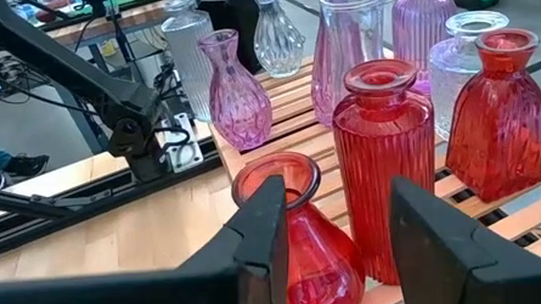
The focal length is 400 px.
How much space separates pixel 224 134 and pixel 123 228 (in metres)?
0.311

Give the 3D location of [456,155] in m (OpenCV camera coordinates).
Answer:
(0.142, 0.002, 0.288)

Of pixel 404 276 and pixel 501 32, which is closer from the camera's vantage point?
pixel 404 276

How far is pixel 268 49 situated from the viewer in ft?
1.606

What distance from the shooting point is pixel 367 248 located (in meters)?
0.233

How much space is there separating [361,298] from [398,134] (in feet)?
0.329

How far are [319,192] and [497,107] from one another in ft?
0.470

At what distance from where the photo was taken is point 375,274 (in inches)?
9.44

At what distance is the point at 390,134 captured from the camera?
0.617 ft

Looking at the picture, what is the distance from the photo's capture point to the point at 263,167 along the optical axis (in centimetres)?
19.5

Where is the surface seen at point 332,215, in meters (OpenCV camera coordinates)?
(0.047, 0.047, 0.291)

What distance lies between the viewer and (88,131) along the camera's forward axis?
1940mm

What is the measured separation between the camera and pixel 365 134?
19.1 centimetres

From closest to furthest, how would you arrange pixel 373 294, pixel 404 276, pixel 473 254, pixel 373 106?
pixel 473 254
pixel 404 276
pixel 373 106
pixel 373 294

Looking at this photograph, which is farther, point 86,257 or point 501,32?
point 86,257

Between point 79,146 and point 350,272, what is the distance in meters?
2.702

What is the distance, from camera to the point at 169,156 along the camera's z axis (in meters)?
0.682

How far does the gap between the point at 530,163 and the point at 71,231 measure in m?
0.626

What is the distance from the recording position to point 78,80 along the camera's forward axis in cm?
56.4

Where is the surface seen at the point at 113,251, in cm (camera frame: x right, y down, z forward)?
(-21.8, 13.8, 57.8)

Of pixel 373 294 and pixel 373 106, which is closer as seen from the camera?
pixel 373 106

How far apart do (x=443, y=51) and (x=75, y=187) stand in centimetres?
63.0

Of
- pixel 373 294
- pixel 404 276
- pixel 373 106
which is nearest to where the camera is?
pixel 404 276
